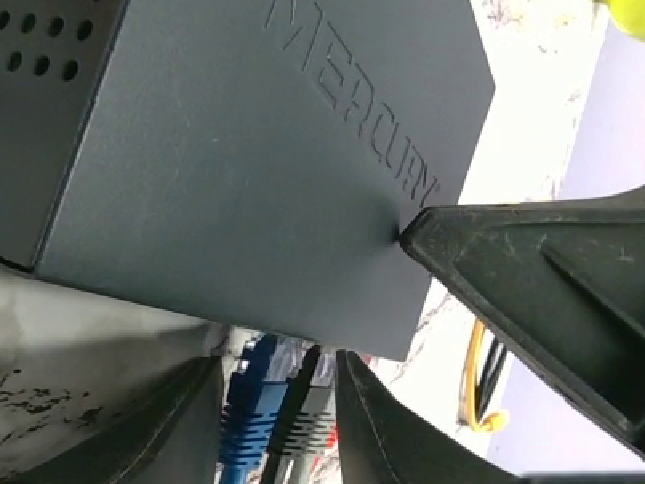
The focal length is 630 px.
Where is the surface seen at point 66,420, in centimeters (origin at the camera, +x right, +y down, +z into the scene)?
(-4.7, 3.3, 11.2)

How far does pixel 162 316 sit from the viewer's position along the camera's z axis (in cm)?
13.0

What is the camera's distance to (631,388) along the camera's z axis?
172 millimetres

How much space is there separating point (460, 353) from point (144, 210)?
1.175 ft

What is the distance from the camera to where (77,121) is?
0.228 feet

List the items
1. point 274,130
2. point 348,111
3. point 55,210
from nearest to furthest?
point 55,210
point 274,130
point 348,111

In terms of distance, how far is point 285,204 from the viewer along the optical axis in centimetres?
11.3

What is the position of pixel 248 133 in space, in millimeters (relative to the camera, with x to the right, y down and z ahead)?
(-11, -17, 98)

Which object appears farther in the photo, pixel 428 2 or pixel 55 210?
pixel 428 2

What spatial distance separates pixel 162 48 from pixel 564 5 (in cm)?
40.6

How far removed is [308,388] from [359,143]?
6.9 cm

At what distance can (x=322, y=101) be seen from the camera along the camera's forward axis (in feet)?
0.379

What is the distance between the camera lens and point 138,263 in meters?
0.082

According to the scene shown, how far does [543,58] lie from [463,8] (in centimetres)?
26.3

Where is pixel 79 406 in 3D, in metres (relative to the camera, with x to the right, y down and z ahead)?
(-0.046, 0.031, 0.114)

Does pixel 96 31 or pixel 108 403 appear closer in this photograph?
pixel 96 31

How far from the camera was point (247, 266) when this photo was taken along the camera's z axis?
0.348 ft

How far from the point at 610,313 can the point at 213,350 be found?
0.106m

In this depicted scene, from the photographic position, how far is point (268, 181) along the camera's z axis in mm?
106

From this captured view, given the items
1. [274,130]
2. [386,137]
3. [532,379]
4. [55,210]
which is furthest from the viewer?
[532,379]

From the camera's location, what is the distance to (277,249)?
0.114 m

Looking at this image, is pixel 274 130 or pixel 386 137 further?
pixel 386 137
